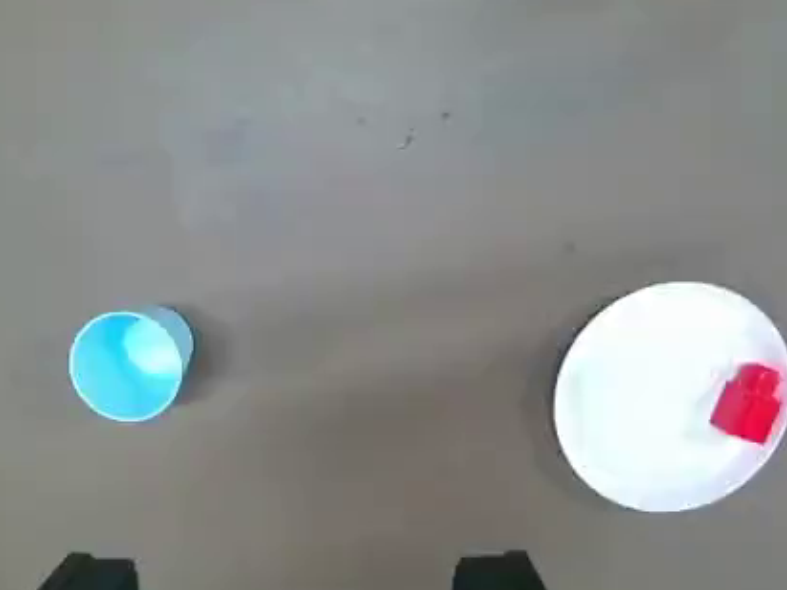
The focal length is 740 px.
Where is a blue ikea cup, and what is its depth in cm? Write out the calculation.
Position in the image: (127, 363)
Edge pixels: (131, 311), (131, 422)
Apparent size = 422 - 311 = 111 px
True size: about 8.2 cm
Distance from the camera = focal length * true size / apparent size = 740 * 8.2 / 111 = 54.7 cm
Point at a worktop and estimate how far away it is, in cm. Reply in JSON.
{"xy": [362, 98], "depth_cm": 54.0}
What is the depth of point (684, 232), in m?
0.556
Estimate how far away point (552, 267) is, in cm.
56.3
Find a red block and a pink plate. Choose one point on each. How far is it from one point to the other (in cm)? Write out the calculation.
Red block: pixel (747, 403), depth: about 55.6 cm
Pink plate: pixel (650, 422), depth: about 57.8 cm
Difference in the image plane: about 6.8 cm
Depth difference = 57.8 - 55.6 = 2.2 cm
Total distance = sqrt(difference in the image plane^2 + depth difference^2) = sqrt(6.8^2 + 2.2^2) = 7.1 cm
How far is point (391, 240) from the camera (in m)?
0.560
